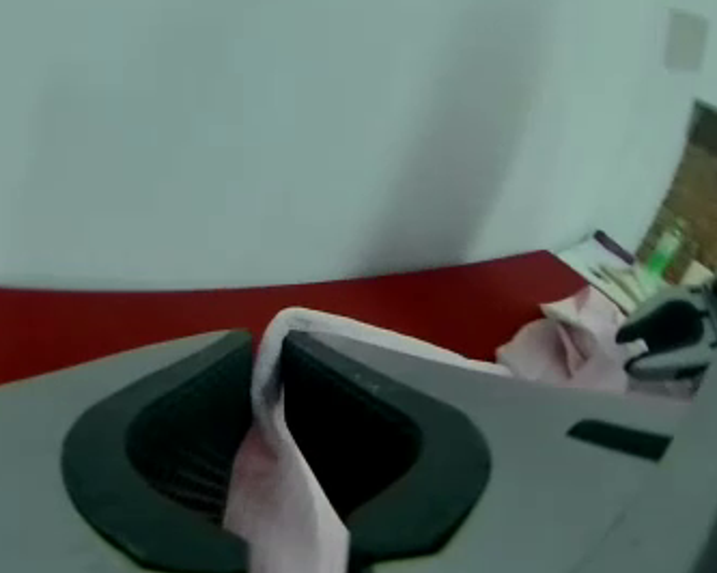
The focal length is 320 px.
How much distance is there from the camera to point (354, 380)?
8.7cm

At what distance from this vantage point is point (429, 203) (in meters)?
0.319

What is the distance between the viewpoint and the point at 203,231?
18.5 cm

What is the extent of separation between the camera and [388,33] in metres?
0.169

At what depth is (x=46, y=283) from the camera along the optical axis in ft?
0.463

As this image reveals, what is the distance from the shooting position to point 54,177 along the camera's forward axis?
0.109m

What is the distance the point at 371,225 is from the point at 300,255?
0.070m

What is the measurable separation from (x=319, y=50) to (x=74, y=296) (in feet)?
0.684

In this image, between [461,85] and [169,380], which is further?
[461,85]

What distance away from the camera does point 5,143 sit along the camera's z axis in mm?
82

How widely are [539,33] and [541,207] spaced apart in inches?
12.99

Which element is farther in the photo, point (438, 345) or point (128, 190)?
point (438, 345)

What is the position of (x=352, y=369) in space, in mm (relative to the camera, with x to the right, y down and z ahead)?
(-1, 22, 92)

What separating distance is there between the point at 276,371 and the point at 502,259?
1.625 feet

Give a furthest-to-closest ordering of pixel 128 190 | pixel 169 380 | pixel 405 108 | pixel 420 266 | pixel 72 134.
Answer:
pixel 420 266 > pixel 405 108 > pixel 128 190 > pixel 72 134 > pixel 169 380

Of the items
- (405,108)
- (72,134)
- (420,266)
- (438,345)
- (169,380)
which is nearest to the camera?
(169,380)

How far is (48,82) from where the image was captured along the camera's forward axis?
7.9 centimetres

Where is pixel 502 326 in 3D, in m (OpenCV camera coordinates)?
(0.151, 0.046, 0.360)

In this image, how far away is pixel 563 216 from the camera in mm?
677

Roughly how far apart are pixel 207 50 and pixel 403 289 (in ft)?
0.890

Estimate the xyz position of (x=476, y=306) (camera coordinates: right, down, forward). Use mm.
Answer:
(127, 25, 370)

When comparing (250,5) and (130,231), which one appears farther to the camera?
(130,231)

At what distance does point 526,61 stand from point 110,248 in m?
0.408
